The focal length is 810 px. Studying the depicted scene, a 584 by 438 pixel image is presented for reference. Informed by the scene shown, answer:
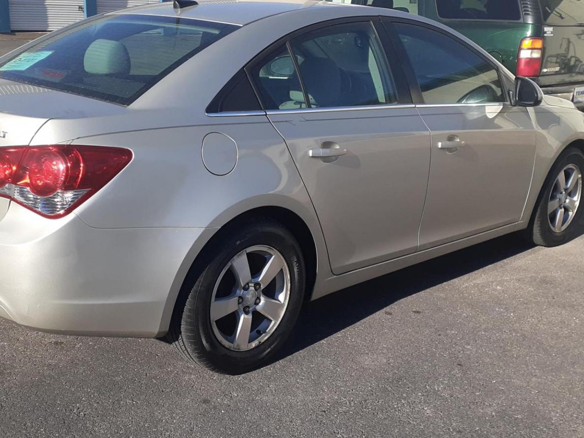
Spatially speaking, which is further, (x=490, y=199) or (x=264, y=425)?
(x=490, y=199)

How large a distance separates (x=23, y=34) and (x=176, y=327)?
18.9 meters

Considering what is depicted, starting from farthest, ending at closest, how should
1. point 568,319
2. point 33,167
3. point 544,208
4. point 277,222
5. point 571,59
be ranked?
point 571,59, point 544,208, point 568,319, point 277,222, point 33,167

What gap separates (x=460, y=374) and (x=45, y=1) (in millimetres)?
20004

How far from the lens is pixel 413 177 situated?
158 inches

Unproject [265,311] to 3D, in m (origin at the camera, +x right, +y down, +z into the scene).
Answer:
(-0.12, 0.40, 3.50)

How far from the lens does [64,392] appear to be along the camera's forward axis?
3.25m

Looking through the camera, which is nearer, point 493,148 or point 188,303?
point 188,303

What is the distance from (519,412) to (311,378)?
0.86 metres

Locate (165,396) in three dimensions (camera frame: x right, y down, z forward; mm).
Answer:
(-513, 719, 3269)

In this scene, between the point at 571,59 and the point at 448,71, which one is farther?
the point at 571,59

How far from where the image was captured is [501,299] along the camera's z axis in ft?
14.9

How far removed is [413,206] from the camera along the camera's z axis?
407 cm

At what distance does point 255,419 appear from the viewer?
124 inches

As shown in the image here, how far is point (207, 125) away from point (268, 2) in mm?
1213

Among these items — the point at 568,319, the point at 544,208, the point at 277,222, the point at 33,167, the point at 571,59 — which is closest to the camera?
the point at 33,167

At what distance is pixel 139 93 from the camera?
3.16m

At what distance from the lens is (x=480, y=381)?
3.56 meters

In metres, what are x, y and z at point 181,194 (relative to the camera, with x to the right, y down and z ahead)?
(-0.41, -0.09, 3.01)

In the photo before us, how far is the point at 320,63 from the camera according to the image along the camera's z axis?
378 cm

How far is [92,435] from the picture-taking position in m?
2.97

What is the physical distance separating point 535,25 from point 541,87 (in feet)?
1.91

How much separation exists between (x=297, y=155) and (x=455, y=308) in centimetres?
146
